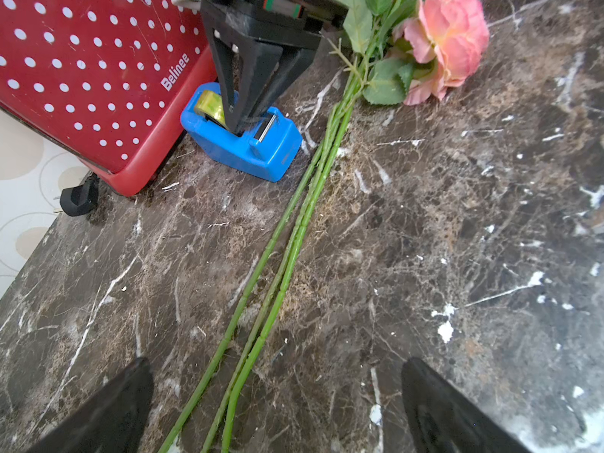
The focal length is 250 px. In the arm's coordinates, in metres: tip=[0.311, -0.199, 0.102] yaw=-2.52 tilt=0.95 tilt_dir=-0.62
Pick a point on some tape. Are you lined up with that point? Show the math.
Tape: pixel (208, 102)
Spot straight below the gripper: (335, 357)
Offset right in the picture: about -0.080 m
Offset up in the picture: about 0.192 m
Picture right, in the arm's axes = (cos(yaw), sin(yaw)) = (cos(-2.52), sin(-2.52)) = (-0.813, -0.582)
Picture up, in the arm's axes = (-sin(yaw), cos(yaw)) = (0.582, -0.813)
Move = offset right * picture right + offset up * picture up = -0.080 * (-0.813, -0.582) + 0.192 * (0.582, -0.813) = (0.177, -0.110) m
Goal = tip + move = (0.311, -0.199) + (0.177, -0.110) = (0.488, -0.309) m
Distance to move = sqrt(0.177^2 + (-0.110)^2) = 0.208 m
Lined up (within 0.02 m)? 0.208 >= 0.02, so no
